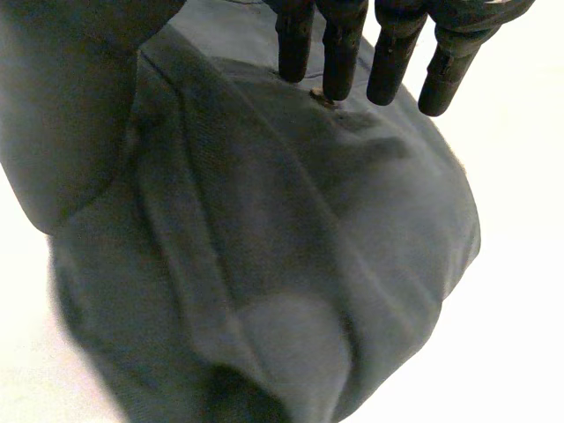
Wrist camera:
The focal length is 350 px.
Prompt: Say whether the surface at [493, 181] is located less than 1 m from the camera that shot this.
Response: yes

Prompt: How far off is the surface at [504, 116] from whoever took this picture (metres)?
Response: I'd say 0.602 m.

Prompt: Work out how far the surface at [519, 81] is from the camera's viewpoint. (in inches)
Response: I'd estimate 23.1 in.

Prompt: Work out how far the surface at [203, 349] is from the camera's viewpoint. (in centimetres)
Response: The depth is 11.9 cm.

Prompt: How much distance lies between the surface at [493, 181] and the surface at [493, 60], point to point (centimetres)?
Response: Estimated: 21.4 cm.

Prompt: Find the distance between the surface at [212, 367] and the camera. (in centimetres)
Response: It's roughly 11.9 cm from the lens.

